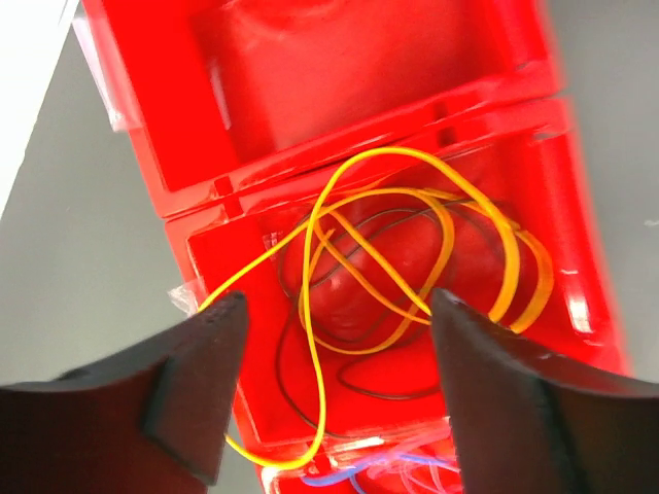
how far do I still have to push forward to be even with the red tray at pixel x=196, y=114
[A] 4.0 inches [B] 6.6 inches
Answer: [A]
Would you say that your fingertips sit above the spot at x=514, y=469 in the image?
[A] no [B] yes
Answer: [B]
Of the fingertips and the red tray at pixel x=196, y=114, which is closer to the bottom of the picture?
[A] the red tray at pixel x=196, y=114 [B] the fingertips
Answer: [B]
